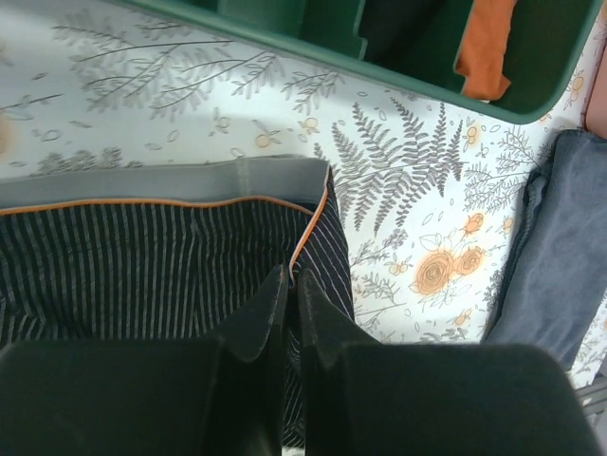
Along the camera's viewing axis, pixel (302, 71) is 0.224m out.
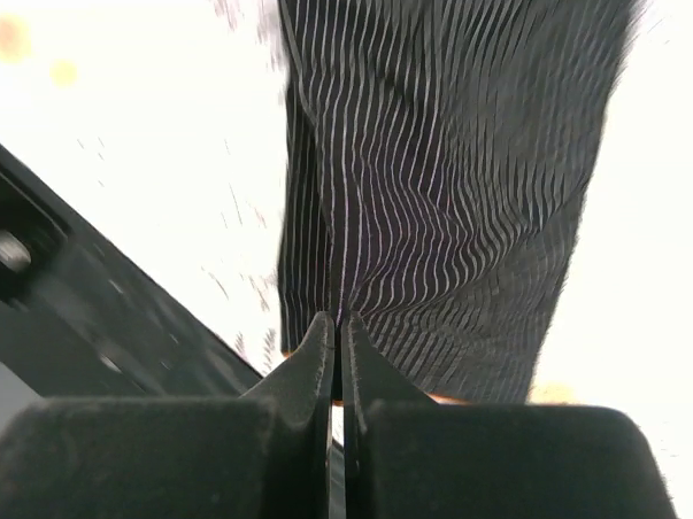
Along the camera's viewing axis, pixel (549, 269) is 0.261m out.
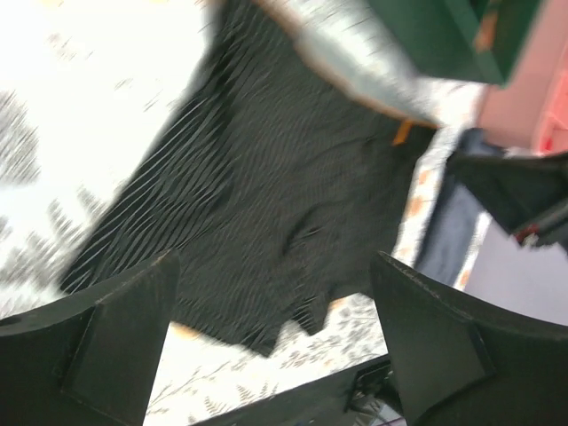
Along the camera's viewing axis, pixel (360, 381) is 0.516m out.
